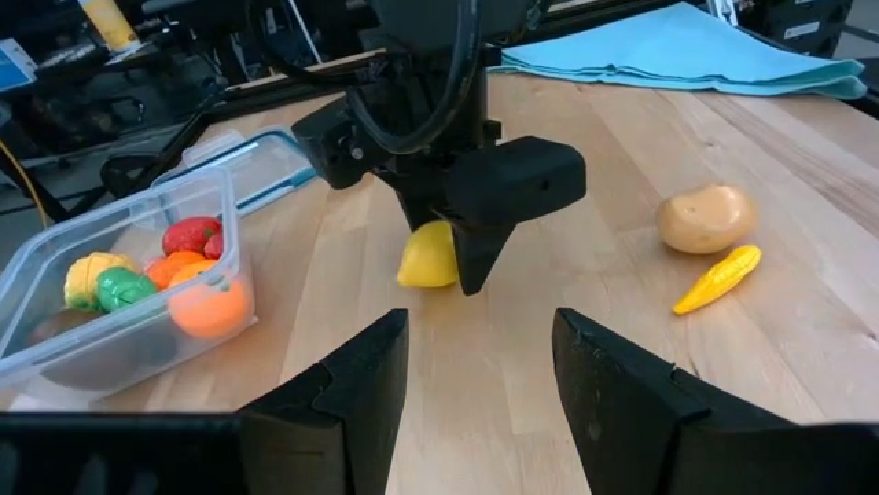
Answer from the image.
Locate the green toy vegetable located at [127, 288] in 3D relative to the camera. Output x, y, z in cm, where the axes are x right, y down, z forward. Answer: (-21.6, 2.4, 30.1)
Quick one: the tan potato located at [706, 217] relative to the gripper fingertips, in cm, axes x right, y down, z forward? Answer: (14.8, -4.0, 15.6)
